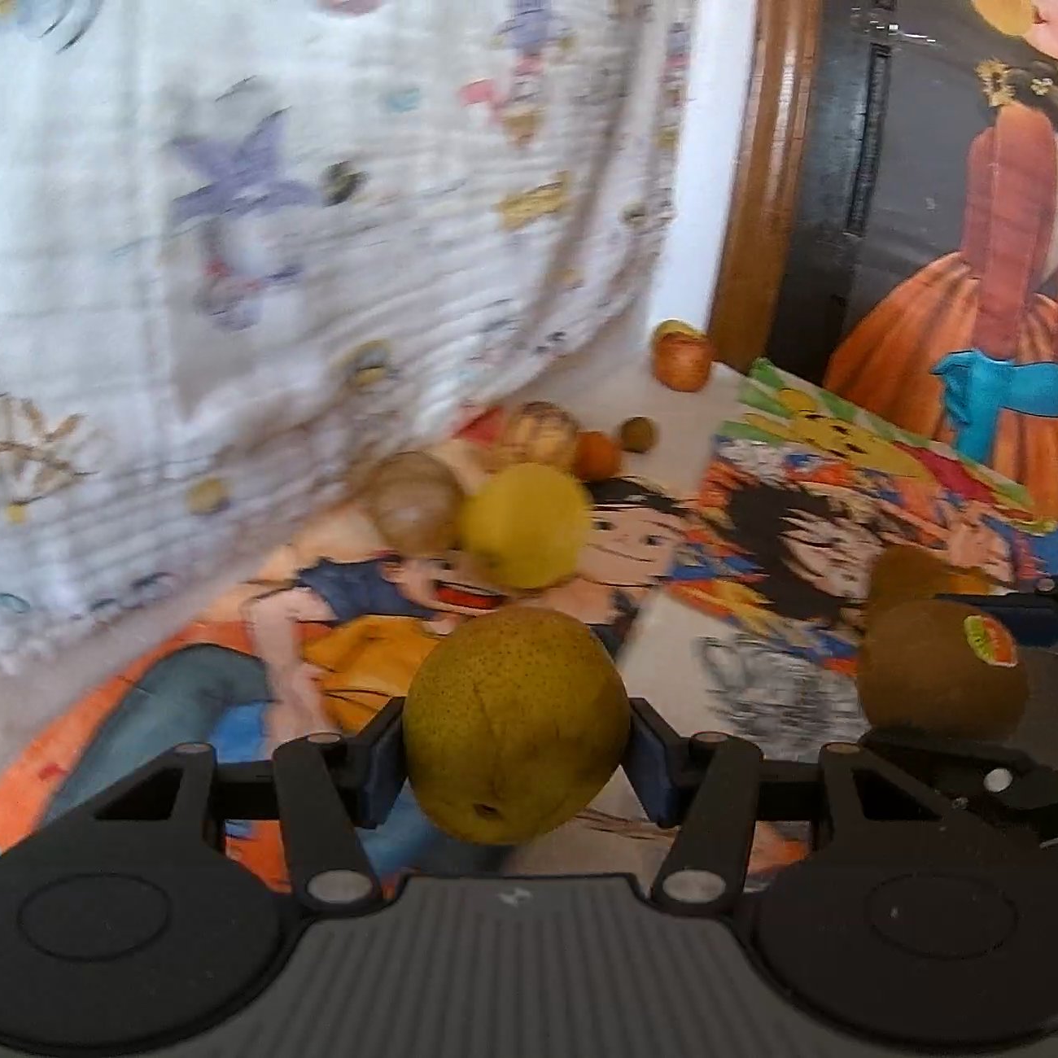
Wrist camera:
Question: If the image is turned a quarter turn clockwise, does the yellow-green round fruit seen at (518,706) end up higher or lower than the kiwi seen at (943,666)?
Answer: higher

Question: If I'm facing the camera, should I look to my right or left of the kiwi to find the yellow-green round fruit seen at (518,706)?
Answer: right

